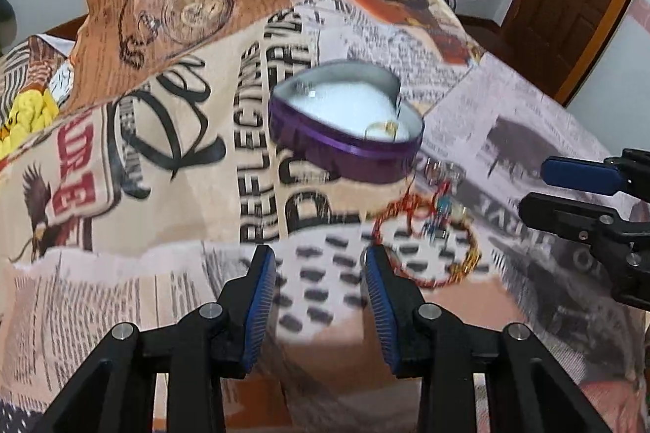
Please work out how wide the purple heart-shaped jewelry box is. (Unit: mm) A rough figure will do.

The purple heart-shaped jewelry box is roughly 97 mm across.

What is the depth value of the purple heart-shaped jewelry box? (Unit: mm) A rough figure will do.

Relative to the camera, the purple heart-shaped jewelry box sits at a depth of 177 mm.

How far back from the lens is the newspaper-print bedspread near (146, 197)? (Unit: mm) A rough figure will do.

The image puts the newspaper-print bedspread near (146, 197) at a depth of 187 mm.

